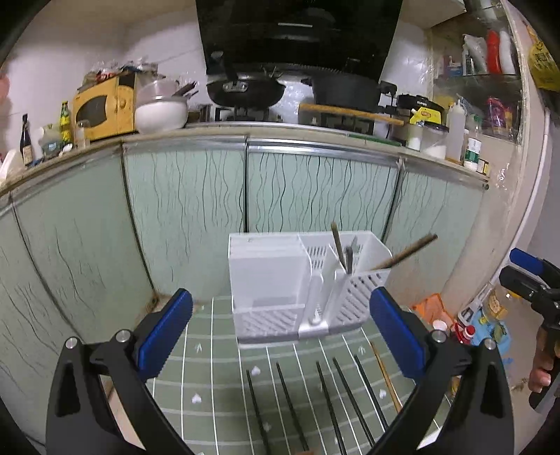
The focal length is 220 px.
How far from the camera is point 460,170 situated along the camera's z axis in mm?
515

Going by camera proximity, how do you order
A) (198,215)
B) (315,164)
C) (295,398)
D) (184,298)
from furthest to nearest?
(198,215)
(315,164)
(295,398)
(184,298)

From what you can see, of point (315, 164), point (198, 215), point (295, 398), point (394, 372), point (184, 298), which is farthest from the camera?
point (198, 215)

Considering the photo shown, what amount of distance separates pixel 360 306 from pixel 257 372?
201 mm

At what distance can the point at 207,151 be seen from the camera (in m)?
0.559

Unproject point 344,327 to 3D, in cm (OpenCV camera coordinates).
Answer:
(11.9, 17.6, 35.5)

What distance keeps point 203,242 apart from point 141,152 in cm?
37.5

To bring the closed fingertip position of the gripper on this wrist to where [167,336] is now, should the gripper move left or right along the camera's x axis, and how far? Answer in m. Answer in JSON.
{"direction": "left", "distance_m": 0.049}

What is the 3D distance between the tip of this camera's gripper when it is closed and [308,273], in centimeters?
15.2

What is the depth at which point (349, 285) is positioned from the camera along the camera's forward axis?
29.3cm

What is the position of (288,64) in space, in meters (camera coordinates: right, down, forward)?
(0.042, -0.834, 0.836)

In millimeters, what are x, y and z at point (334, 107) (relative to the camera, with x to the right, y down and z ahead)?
(188, -427, 635)

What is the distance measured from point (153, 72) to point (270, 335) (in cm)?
116.4

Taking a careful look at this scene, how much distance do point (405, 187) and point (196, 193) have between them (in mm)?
634

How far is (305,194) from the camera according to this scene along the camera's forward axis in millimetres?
610

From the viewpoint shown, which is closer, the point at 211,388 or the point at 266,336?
the point at 211,388

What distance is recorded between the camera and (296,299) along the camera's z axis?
300 mm

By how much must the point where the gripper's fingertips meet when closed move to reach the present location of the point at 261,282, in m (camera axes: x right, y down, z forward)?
(-0.024, 0.034, 0.156)

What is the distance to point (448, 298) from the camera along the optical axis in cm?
72.0

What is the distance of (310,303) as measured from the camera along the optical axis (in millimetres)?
304

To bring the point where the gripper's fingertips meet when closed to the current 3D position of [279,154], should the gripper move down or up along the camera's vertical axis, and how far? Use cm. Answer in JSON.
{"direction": "up", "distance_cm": 24.4}

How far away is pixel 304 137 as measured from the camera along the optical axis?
0.535 m

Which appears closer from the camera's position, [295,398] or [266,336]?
[295,398]

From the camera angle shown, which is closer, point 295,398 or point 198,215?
point 295,398

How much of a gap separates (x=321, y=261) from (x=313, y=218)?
29.6 cm

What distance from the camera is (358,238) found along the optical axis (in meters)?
0.356
